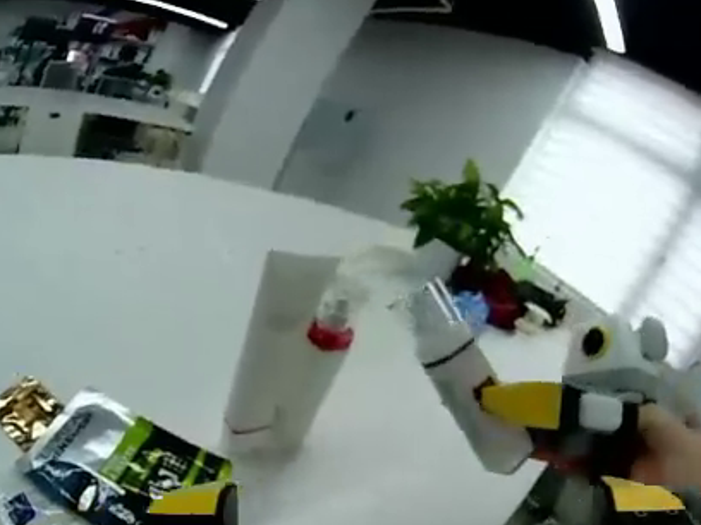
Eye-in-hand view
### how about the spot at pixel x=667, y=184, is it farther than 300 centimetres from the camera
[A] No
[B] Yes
[A]

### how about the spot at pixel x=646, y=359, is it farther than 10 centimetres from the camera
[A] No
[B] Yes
[B]

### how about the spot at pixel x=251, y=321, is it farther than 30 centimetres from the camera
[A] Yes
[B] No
[B]

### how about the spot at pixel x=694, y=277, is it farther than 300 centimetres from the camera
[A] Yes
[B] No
[B]

